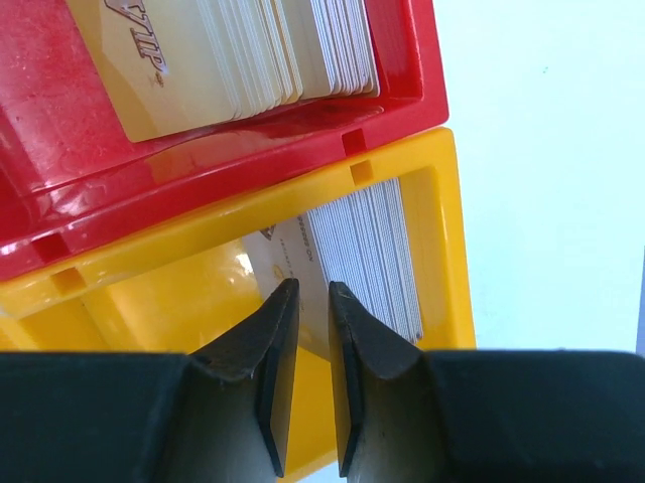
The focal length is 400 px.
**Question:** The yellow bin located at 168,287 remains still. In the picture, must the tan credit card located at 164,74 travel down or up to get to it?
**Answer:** down

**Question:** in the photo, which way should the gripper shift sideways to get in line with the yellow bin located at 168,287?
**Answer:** left

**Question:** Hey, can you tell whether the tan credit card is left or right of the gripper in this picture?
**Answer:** left

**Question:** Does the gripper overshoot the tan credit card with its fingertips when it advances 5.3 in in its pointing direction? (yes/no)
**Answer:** Yes

